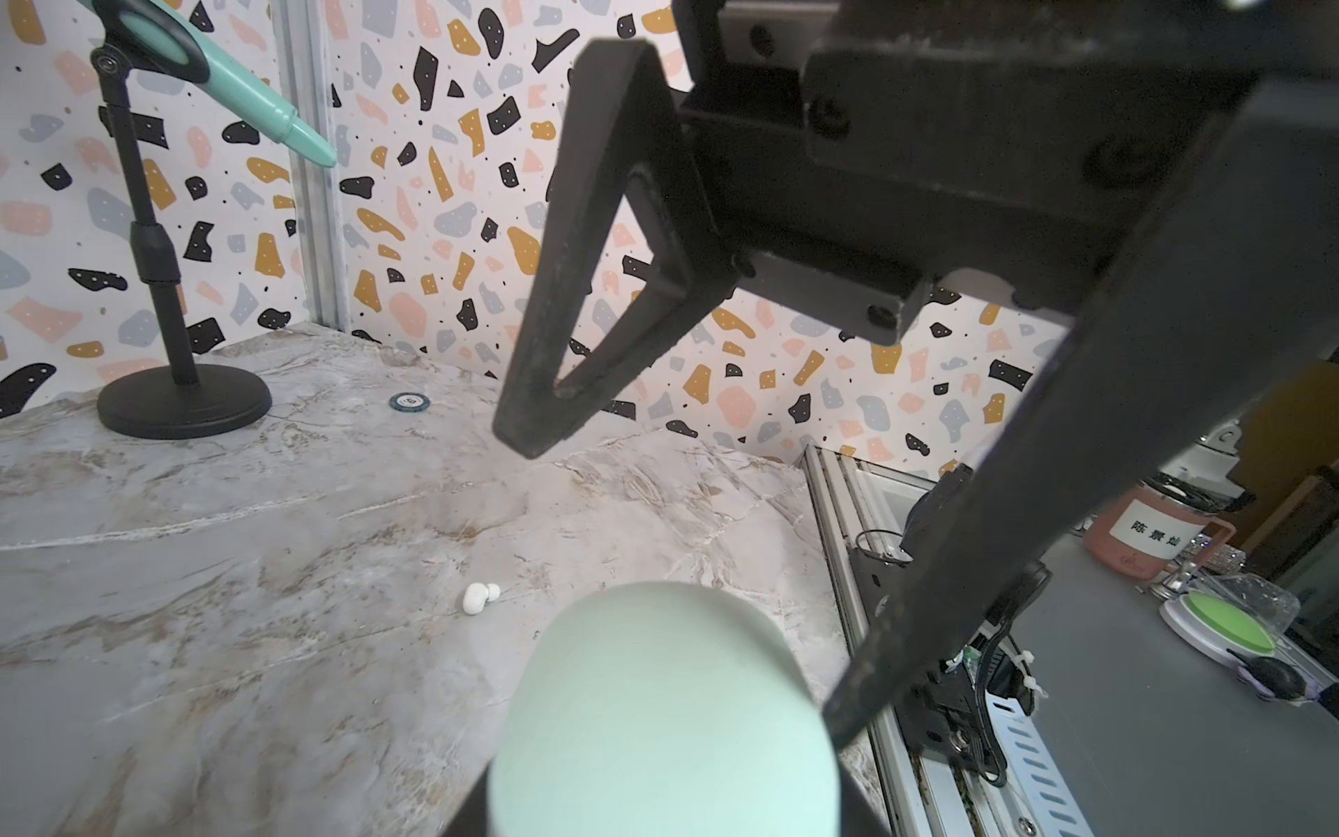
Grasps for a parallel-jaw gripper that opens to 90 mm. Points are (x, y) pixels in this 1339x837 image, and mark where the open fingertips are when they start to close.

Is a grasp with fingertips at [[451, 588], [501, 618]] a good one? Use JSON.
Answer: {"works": true}

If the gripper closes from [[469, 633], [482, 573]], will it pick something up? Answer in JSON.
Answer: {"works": true}

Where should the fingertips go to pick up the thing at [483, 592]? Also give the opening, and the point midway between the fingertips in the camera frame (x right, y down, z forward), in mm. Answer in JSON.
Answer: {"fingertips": [[460, 587], [499, 613]], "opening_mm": 37, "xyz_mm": [-132, 107, 340]}

